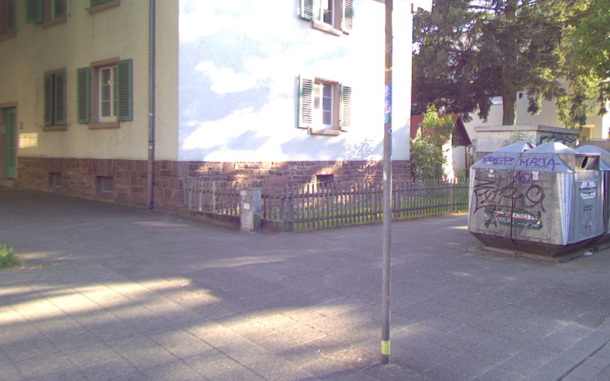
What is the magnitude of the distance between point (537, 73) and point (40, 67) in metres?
21.4

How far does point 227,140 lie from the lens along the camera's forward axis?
38.7ft

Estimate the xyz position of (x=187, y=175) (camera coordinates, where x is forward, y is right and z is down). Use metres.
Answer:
(10.93, -2.46, -0.31)

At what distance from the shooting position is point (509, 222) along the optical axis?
747 centimetres

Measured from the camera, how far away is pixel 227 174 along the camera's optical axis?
38.6 ft

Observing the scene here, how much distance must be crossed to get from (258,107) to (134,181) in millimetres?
3268

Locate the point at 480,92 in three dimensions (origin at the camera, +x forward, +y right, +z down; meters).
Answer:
(28.40, 9.79, -5.27)

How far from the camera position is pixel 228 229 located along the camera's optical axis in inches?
360

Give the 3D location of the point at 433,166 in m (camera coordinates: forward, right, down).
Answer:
(19.04, 4.75, -0.87)

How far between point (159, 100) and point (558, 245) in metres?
8.19

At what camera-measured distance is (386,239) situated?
8.46m

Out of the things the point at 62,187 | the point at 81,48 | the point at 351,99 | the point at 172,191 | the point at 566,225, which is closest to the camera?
the point at 566,225

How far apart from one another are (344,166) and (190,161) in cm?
555

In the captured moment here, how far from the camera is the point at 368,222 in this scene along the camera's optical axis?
34.0 feet

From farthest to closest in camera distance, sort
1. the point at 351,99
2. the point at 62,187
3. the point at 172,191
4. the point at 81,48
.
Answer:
the point at 351,99 > the point at 62,187 > the point at 81,48 > the point at 172,191

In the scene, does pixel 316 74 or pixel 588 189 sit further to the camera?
pixel 316 74

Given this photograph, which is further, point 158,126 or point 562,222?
point 158,126

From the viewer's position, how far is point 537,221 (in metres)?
7.17

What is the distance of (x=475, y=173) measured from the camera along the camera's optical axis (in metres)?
7.82

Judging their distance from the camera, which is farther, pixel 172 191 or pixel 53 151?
pixel 53 151

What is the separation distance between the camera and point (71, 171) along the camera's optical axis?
13.6 m

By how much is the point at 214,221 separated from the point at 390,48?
23.1 feet

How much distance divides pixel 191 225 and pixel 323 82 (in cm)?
723
